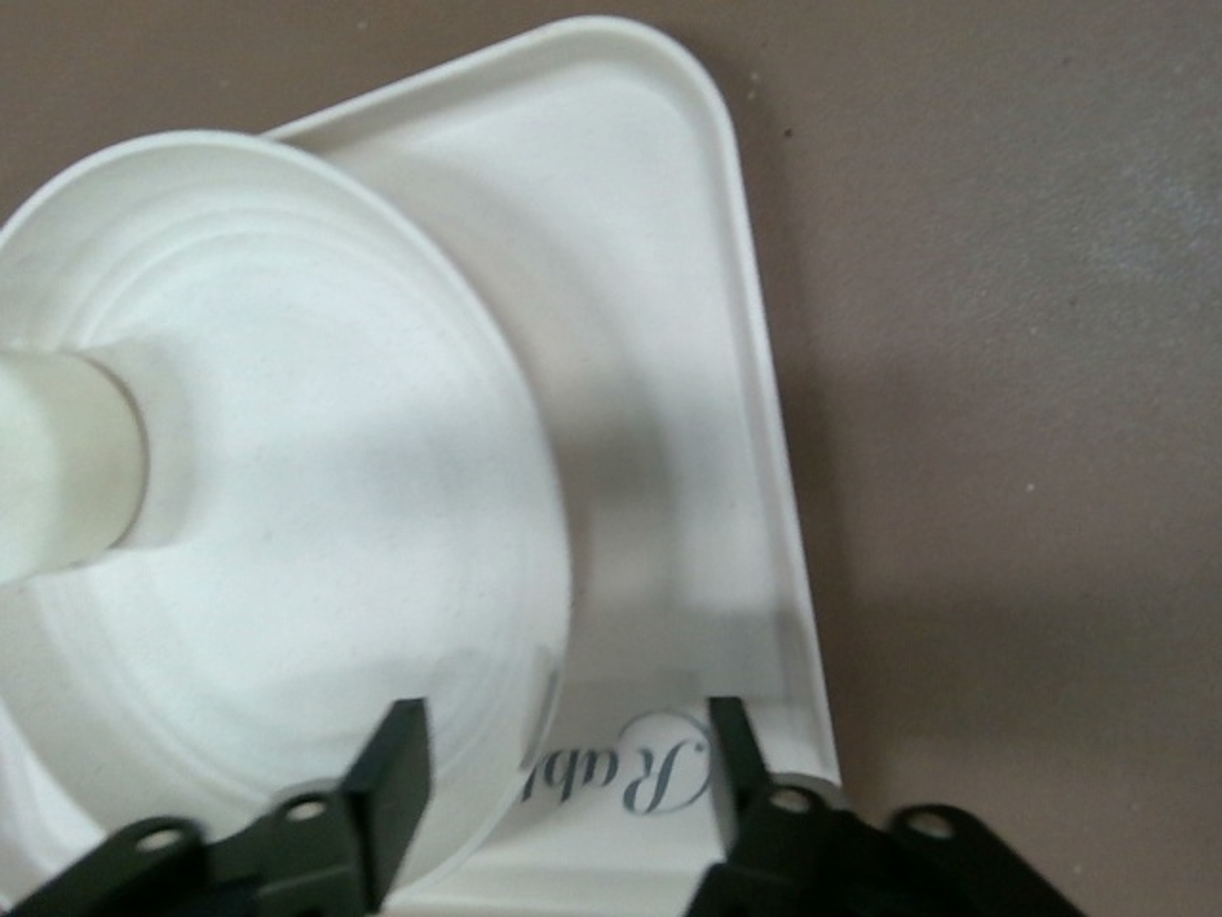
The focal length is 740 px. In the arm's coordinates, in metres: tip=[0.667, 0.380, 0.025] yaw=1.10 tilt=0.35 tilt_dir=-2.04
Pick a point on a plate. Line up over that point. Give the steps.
Plate: at (327, 516)
Spot straight below the gripper: (599, 694)
Offset right in the picture ~ -0.078 m
Offset up in the picture ~ 0.041 m
Picture right, in the arm's axes = (cos(yaw), sin(yaw)) = (cos(1.10), sin(1.10)) = (0.454, 0.891)
Picture up, in the arm's axes = (-sin(yaw), cos(yaw)) = (-0.891, 0.454)
Move = offset right * picture right + offset up * picture up = -0.078 * (0.454, 0.891) + 0.041 * (-0.891, 0.454) = (-0.072, -0.051) m
Target = tip + move = (0.667, 0.380) + (-0.072, -0.051) = (0.595, 0.329) m
Distance to move = sqrt((-0.072)**2 + (-0.051)**2) = 0.088 m
Already lined up (within 0.02 m)? 0.088 >= 0.02, so no
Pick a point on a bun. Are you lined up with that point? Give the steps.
Bun: at (60, 488)
Spot straight below the gripper: (599, 694)
Offset right in the picture ~ -0.140 m
Offset up in the picture ~ 0.051 m
Picture right, in the arm's axes = (cos(yaw), sin(yaw)) = (cos(1.10), sin(1.10)) = (0.454, 0.891)
Picture up, in the arm's axes = (-sin(yaw), cos(yaw)) = (-0.891, 0.454)
Move = offset right * picture right + offset up * picture up = -0.140 * (0.454, 0.891) + 0.051 * (-0.891, 0.454) = (-0.109, -0.102) m
Target = tip + move = (0.667, 0.380) + (-0.109, -0.102) = (0.558, 0.278) m
Distance to move = sqrt((-0.109)**2 + (-0.102)**2) = 0.149 m
Lined up (within 0.02 m)? 0.149 >= 0.02, so no
